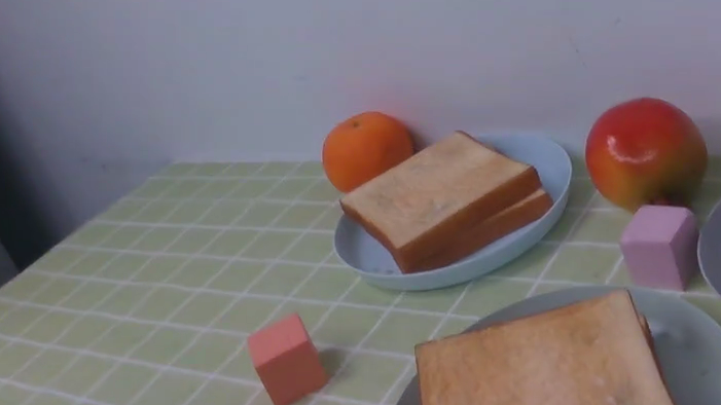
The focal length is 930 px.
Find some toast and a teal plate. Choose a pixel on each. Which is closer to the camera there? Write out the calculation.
Toast: at (561, 363), depth ≈ 46.0 cm
Teal plate: at (529, 147), depth ≈ 74.5 cm
Depths: 46.0 < 74.5
Closer: toast
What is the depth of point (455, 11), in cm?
73.5
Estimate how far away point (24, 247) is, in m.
1.34
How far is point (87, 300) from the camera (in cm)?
81.0
